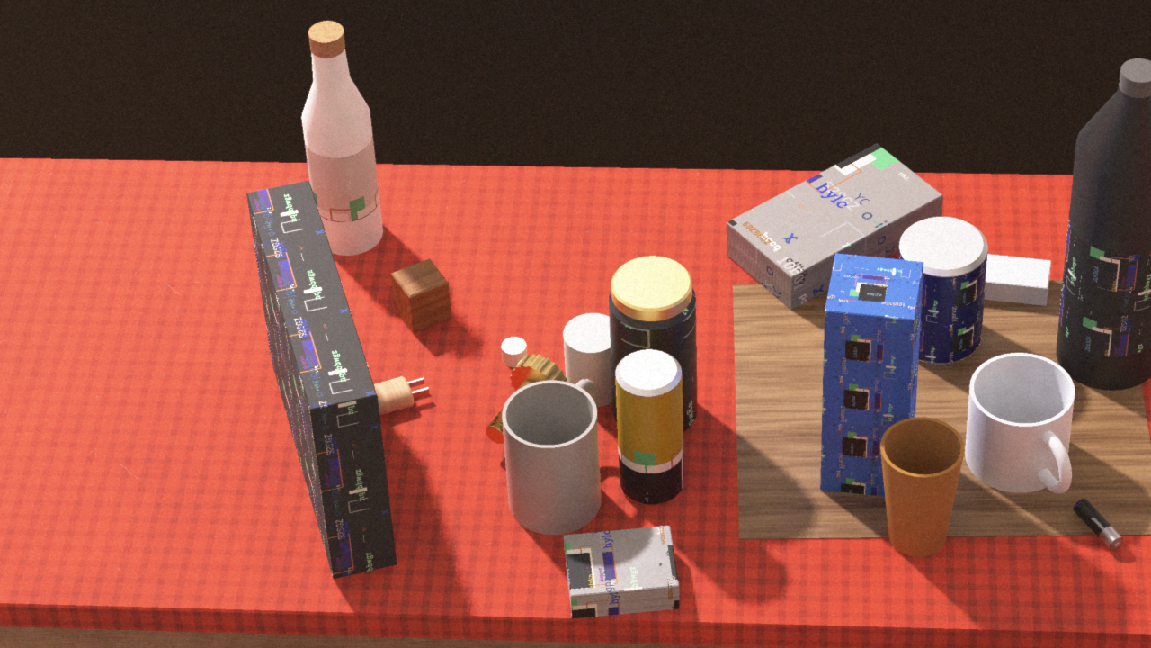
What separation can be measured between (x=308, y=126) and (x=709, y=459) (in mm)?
460

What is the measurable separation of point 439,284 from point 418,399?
10.6 centimetres

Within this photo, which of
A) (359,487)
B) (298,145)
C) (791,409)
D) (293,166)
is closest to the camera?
(359,487)

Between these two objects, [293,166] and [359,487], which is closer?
[359,487]

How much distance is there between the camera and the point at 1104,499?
250.7 cm

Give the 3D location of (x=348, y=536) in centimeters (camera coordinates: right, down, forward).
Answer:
(-18.1, 17.0, 244.8)

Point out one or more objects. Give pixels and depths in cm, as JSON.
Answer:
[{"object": "can", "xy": [650, 427], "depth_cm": 245.5}]

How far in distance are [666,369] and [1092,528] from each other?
0.368 meters

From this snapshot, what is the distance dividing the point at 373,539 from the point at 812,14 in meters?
0.856

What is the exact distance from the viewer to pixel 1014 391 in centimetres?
255.0

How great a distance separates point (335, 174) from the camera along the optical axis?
8.834ft

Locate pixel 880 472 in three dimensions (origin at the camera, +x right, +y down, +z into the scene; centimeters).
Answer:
(24.8, 12.1, 249.9)

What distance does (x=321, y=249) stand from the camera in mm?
2475

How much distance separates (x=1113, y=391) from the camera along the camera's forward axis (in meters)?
2.596

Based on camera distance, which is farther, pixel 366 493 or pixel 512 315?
pixel 512 315

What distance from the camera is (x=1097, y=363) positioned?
257.9 cm

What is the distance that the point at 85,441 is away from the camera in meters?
2.602

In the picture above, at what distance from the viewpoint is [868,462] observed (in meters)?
2.493
